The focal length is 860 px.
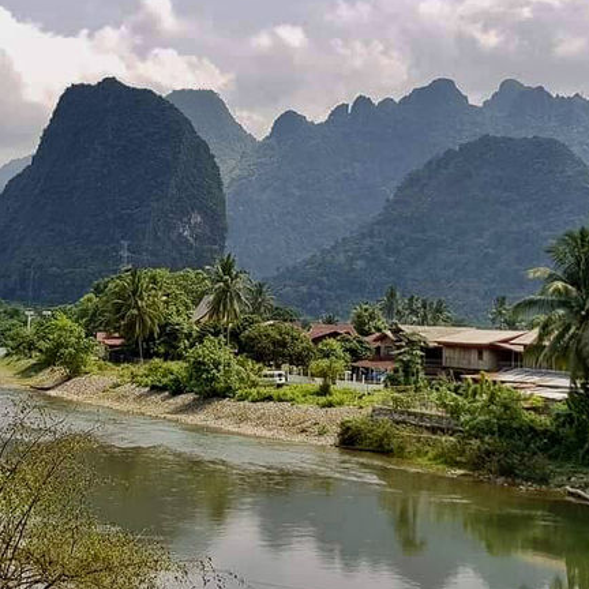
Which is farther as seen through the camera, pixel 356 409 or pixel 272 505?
pixel 356 409

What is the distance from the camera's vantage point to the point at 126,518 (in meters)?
27.4

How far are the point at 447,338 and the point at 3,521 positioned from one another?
5369 cm

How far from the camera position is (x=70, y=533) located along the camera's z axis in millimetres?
12236

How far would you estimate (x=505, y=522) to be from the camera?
99.8 ft

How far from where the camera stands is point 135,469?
1435 inches

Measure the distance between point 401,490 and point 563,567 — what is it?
33.0 feet

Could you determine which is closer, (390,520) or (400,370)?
(390,520)

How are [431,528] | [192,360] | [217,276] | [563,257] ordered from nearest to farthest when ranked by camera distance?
[431,528] → [563,257] → [192,360] → [217,276]

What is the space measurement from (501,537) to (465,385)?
19327 millimetres

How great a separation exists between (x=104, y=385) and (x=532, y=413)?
37.9 meters

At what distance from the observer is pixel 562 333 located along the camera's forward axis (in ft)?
121

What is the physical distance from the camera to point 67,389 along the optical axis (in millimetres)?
69777

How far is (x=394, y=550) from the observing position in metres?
26.3

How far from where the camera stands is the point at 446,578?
945 inches

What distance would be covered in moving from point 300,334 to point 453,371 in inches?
531

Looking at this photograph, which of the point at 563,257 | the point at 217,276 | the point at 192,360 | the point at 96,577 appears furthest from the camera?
the point at 217,276

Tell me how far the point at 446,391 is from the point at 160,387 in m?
23.8

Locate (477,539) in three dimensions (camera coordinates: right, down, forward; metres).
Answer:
(5.88, 7.87, 28.33)

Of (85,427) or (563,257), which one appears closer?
(563,257)

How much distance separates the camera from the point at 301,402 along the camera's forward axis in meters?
51.7

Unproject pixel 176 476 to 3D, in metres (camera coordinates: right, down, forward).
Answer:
(-4.86, 7.48, 35.42)

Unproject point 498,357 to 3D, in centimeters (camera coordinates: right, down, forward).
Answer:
(1385, 431, 5963)
